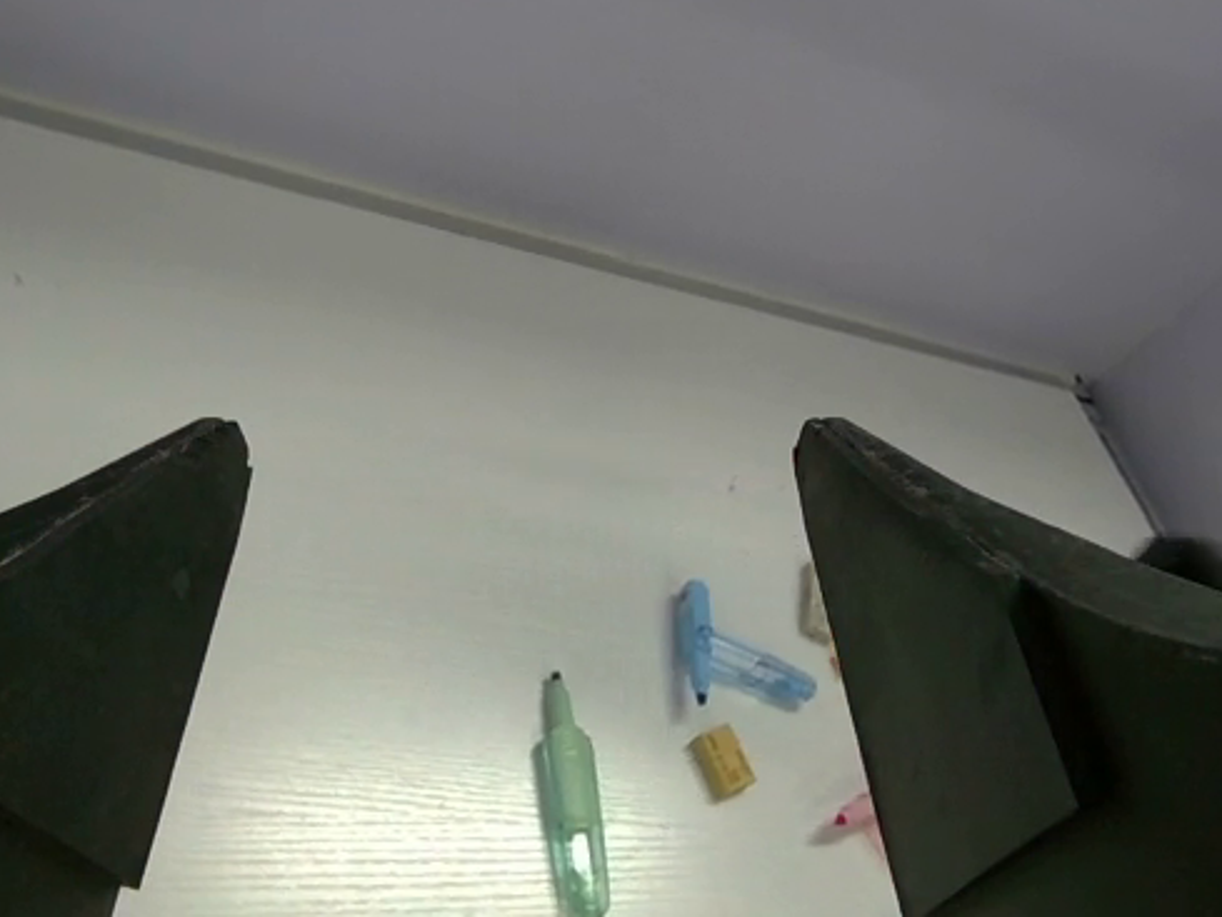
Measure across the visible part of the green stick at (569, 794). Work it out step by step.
Real size ≈ 3.0 cm
Edges: (537, 800), (599, 790)
Size in the image = √((599 − 537)² + (800 − 790)²) = 63 px
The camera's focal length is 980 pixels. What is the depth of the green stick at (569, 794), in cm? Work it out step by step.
Distance from the camera = focal length × real size ÷ size in the image = 980 × 3.0 ÷ 63 = 46.7 cm
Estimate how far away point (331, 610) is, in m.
0.490
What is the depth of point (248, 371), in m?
0.566
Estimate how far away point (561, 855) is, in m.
0.452
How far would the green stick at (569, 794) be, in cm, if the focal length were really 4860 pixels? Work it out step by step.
Distance from the camera = focal length × real size ÷ size in the image = 4860 × 3.0 ÷ 63 = 231.4 cm
